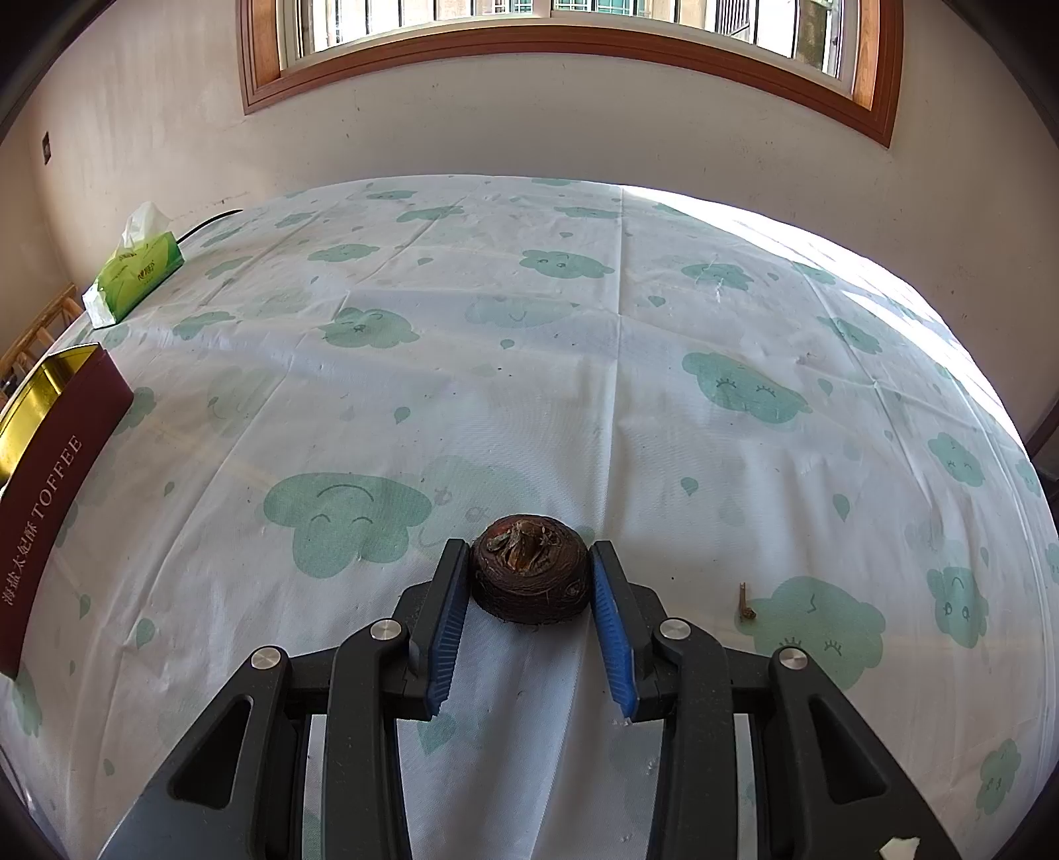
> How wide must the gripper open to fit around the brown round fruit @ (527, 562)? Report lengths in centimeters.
3.2 cm
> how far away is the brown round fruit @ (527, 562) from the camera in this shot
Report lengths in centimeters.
10.6 cm
